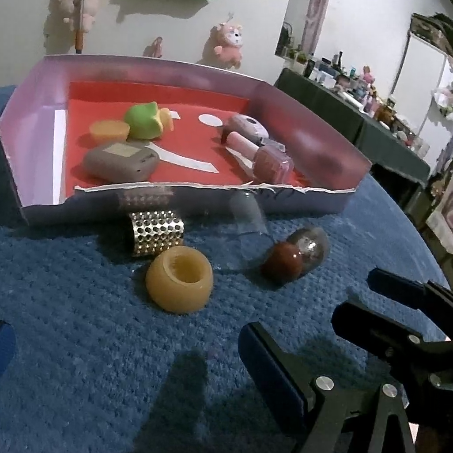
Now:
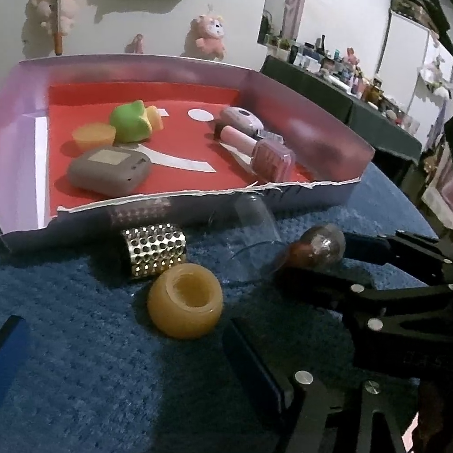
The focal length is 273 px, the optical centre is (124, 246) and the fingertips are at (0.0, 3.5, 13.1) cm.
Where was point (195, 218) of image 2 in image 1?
[194, 210]
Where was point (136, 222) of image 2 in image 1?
[141, 207]
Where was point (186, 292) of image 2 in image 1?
[181, 270]
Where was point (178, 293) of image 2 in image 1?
[174, 271]
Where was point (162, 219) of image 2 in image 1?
[164, 206]
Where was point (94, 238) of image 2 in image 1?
[103, 219]
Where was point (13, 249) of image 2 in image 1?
[30, 222]
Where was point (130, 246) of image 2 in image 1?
[134, 226]
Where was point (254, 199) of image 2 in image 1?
[247, 196]
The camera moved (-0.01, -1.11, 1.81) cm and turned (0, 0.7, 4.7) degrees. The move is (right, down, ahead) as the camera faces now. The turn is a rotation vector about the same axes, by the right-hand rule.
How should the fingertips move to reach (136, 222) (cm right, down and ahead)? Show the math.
In image 1: (141, 207)
Lens distortion: small
Corrected for the turn = (141, 207) rotated by (0, -0.7, -4.7) degrees = (134, 206)
Parallax in y = 206 - 222 = -16 px
Pixels from centre = 206 - 246 = -40 px
Depth = (focal length * move down - pixels from centre * move ahead) / parallax = (273 * (-1.11) - (-40) * 1.81) / (-16) = (-303.03 - (-72.4)) / (-16) = -230.63 / (-16) = 14.4 cm
Right of the camera = (x - centre x) * depth / focal length = (136 - 124) * 14.4 / 273 = 0.6 cm
Down from the camera = (y - centre y) * depth / focal length = (222 - 246) * 14.4 / 273 = -1.3 cm
Offset = (right, down, depth) - fingertips = (0.6, -1.3, 14.4) - (0.0, 3.5, 13.1) = (0.6, -4.8, 1.3) cm
If I closed now, would that point be between the fingertips? no
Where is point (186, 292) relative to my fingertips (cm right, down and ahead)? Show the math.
In image 1: (181, 270)
Lens distortion: small
Corrected for the turn = (181, 270) rotated by (0, -0.7, -4.7) degrees = (179, 265)
Parallax in y = 265 - 292 = -27 px
Pixels from centre = 265 - 246 = 19 px
Depth = (focal length * move down - pixels from centre * move ahead) / parallax = (273 * (-1.11) - 19 * 1.81) / (-27) = (-303.03 - 34.39) / (-27) = -337.42 / (-27) = 12.5 cm
Right of the camera = (x - centre x) * depth / focal length = (186 - 124) * 12.5 / 273 = 2.8 cm
Down from the camera = (y - centre y) * depth / focal length = (292 - 246) * 12.5 / 273 = 2.1 cm
Offset = (right, down, depth) - fingertips = (2.8, 2.1, 12.5) - (0.0, 3.5, 13.1) = (2.8, -1.4, -0.6) cm
If I closed now, would that point be between the fingertips? maybe
